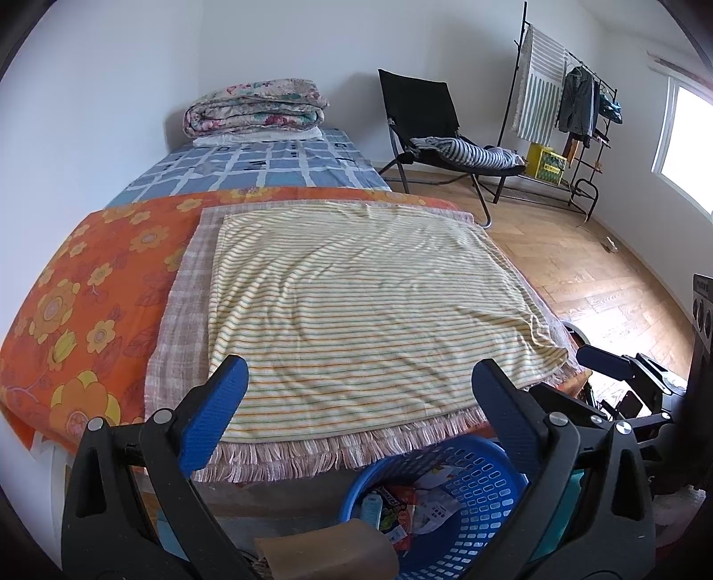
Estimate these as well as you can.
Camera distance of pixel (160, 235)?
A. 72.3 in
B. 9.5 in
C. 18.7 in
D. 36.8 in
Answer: C. 18.7 in
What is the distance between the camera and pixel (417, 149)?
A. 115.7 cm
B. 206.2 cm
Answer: A. 115.7 cm
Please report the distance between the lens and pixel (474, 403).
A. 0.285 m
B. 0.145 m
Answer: A. 0.285 m
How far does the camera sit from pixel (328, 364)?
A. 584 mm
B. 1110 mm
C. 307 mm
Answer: C. 307 mm
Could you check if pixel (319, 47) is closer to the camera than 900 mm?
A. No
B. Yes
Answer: A. No
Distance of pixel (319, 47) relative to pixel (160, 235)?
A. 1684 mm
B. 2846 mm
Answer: A. 1684 mm
